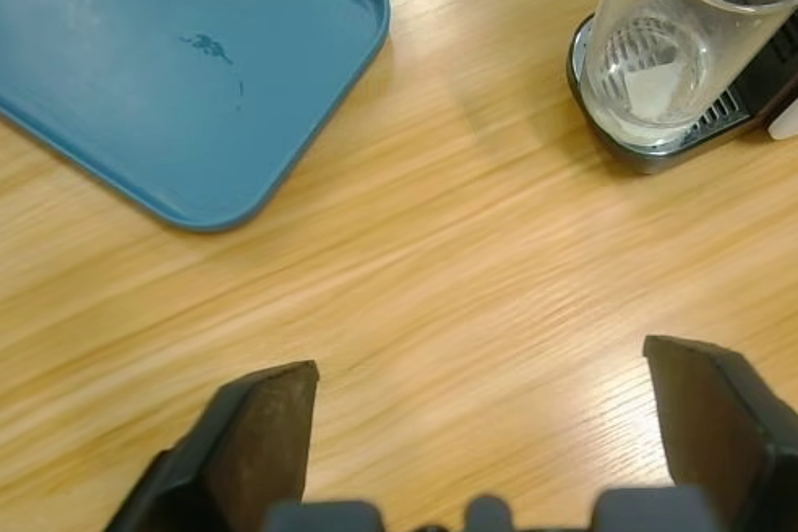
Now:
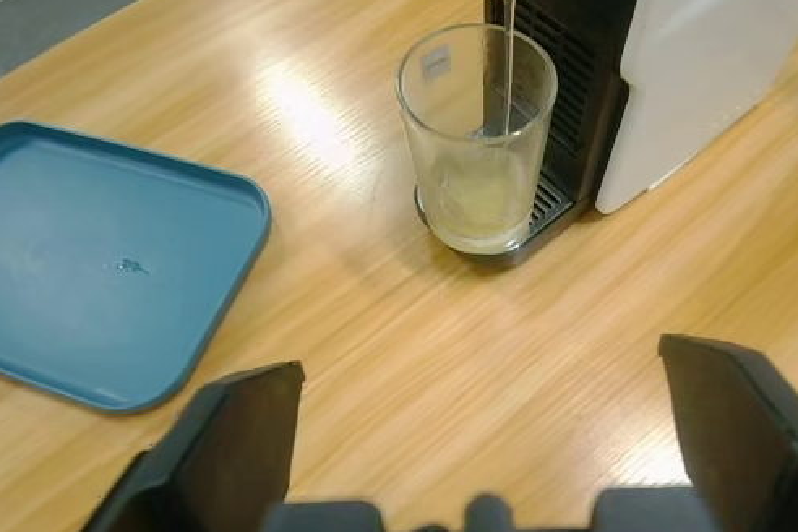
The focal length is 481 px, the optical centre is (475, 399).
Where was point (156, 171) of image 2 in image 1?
out of view
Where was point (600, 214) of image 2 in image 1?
[769, 138]
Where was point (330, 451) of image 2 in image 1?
[405, 333]
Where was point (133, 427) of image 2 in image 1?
[195, 247]
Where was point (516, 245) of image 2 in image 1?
[666, 150]
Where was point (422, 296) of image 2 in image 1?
[541, 180]
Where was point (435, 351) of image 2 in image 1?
[541, 251]
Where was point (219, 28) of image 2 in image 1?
out of view
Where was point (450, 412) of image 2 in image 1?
[540, 325]
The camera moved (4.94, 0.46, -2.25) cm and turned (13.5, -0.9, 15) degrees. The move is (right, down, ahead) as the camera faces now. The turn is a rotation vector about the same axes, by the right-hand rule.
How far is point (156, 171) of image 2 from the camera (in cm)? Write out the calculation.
In image 1: out of view, so can't triangulate
Estimated depth ≈ 32.8 cm
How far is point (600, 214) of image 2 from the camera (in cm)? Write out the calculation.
In image 1: (769, 138)
Lens distortion: small
Without the rotation = (769, 138) rotated by (-13.5, 0.9, -15) degrees = (691, 209)
Shift in x = 691 − 600 = 91 px
Pixels from centre = 691 − 475 = 216 px
Depth = (focal length × move right − pixels from centre × move ahead) / shift = (481 × 4.94 − 216 × (-2.25)) / 91 = (2376.14 − (-486)) / 91 = 2862.14 / 91 = 31.5 cm
